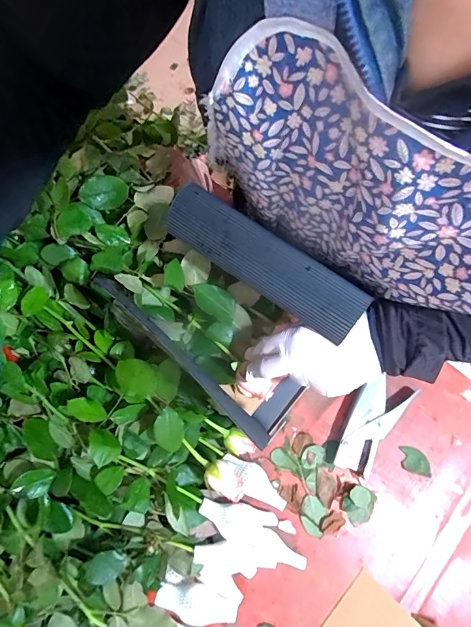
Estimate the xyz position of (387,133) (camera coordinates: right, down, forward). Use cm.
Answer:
(8.4, -10.0, 20.8)

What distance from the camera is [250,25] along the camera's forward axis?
0.218m

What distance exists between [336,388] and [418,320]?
0.315ft

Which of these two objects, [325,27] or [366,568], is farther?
[366,568]

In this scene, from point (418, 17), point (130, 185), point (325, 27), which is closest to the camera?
point (418, 17)

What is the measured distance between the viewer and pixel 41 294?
1.548ft

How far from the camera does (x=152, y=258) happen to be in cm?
45.8

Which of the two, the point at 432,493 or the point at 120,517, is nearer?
the point at 120,517

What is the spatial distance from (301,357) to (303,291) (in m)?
0.063

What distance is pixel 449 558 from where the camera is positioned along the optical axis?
0.475m

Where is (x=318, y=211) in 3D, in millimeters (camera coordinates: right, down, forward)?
(71, -88, 323)

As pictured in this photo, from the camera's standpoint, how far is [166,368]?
39.9 centimetres

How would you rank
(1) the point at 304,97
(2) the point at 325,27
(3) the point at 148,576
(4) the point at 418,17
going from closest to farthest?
(4) the point at 418,17 < (2) the point at 325,27 < (1) the point at 304,97 < (3) the point at 148,576

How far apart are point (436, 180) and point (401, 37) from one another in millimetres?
74

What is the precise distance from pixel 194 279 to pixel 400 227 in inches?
9.28

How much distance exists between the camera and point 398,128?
0.202 meters

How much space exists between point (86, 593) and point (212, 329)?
1.021 feet

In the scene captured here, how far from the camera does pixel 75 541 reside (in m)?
0.418

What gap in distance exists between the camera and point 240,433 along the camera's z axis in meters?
0.463

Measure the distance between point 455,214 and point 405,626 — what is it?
0.468 meters

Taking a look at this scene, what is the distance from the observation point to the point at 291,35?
212 millimetres

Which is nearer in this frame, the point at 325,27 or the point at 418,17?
the point at 418,17

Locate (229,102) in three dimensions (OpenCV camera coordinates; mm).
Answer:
(-4, -148, 263)
